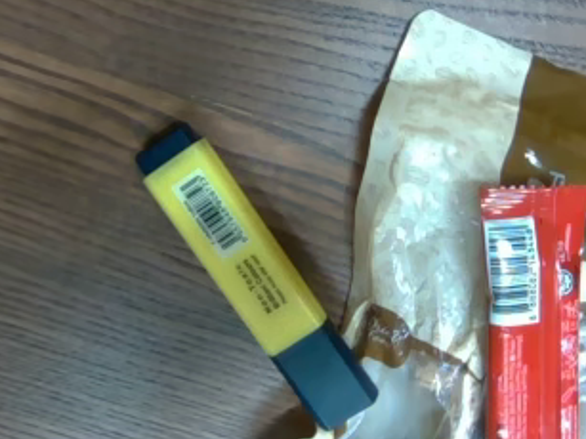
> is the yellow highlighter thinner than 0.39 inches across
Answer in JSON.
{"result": false}
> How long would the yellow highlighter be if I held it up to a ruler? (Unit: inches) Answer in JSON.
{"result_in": 4.6}
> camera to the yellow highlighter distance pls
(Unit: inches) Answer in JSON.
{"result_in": 8.0}
